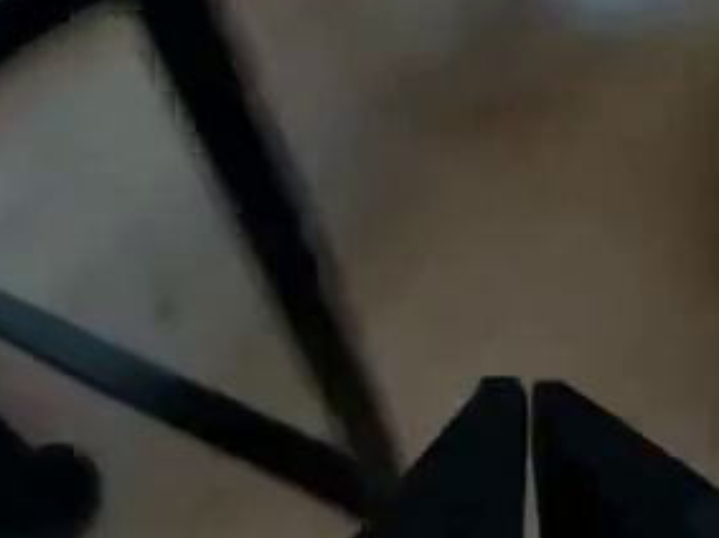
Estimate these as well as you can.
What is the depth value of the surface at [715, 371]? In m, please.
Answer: 0.175m.
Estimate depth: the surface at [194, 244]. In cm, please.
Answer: 24.8cm.
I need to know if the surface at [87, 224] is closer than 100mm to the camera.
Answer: No.
